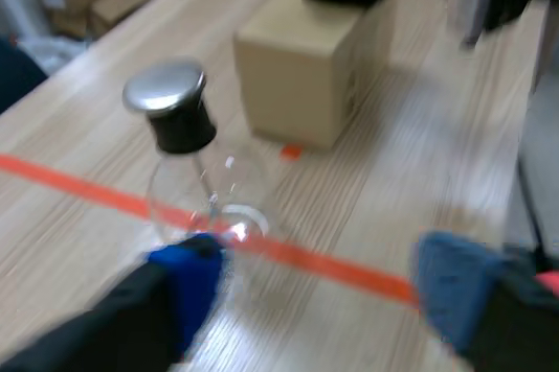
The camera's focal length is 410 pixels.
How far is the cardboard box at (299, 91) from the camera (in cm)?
37.6
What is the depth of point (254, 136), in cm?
43.5
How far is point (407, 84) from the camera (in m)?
0.462
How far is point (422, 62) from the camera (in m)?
0.485
